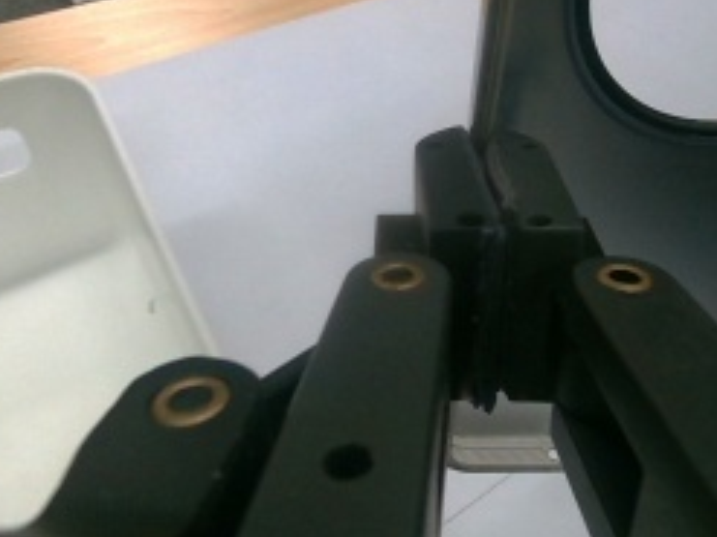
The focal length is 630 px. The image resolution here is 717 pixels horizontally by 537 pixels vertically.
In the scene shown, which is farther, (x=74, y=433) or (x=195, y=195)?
(x=195, y=195)

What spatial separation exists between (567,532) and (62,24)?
41.6 centimetres

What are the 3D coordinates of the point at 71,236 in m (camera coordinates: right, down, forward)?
(-0.123, -0.014, 0.288)

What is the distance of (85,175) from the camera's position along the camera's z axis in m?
0.267

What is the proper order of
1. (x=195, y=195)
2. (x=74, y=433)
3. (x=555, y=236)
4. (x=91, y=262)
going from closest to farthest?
(x=555, y=236) → (x=74, y=433) → (x=91, y=262) → (x=195, y=195)

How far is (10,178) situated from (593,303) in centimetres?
24.8

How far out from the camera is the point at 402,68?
38.8cm

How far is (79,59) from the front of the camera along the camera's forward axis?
404 mm

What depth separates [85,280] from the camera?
292 millimetres

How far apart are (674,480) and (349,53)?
1.224 feet

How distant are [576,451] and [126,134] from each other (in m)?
0.319

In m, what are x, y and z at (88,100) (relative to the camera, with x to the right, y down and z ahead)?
(-0.093, -0.059, 0.230)

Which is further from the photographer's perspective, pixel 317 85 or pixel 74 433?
pixel 317 85

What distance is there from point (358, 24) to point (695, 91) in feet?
0.753

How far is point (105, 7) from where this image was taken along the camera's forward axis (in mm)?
435

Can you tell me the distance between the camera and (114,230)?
0.295 meters

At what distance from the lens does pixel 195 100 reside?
1.186 feet

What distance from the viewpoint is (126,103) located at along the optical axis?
35.8 cm

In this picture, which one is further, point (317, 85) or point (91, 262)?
point (317, 85)

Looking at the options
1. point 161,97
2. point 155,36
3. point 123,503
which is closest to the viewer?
point 123,503

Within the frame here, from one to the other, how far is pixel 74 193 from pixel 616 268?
0.247 m

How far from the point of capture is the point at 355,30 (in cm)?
40.6

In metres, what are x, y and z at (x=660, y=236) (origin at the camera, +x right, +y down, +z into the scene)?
(0.076, -0.008, 0.150)
